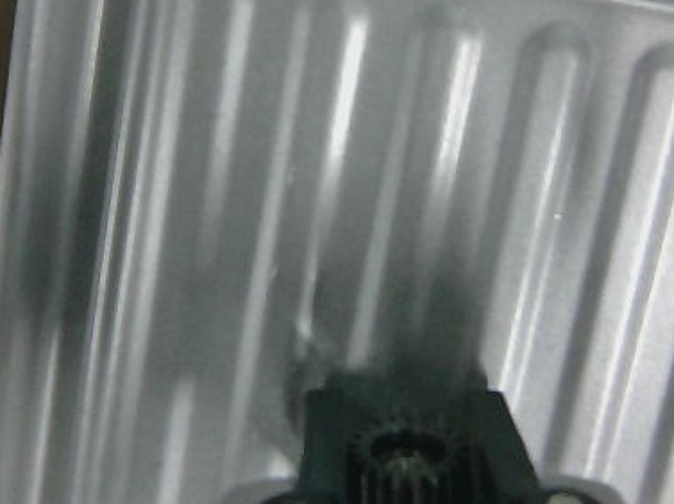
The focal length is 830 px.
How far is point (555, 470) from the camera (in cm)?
16.5
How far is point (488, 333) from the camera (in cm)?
16.1
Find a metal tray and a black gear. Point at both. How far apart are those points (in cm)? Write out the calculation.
Metal tray: at (372, 90), depth: about 15.3 cm
Black gear: at (408, 465), depth: about 13.8 cm
Offset in the image plane: about 6.4 cm
Depth offset = 15.3 - 13.8 = 1.5 cm
Distance = sqrt(offset in the image plane^2 + depth offset^2) = sqrt(6.4^2 + 1.5^2) = 6.6 cm
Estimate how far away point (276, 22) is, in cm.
15.1
